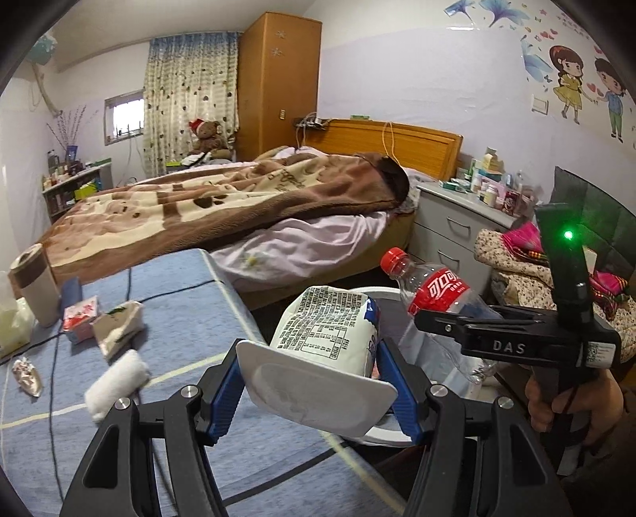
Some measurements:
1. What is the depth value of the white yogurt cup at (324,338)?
The camera is 10.0 cm from the white yogurt cup at (324,338).
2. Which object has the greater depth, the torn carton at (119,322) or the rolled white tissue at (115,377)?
My answer is the torn carton.
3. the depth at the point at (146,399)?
Approximately 19.5 cm.
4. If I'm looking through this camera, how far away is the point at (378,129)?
It's about 130.5 cm away.
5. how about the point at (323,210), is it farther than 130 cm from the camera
No
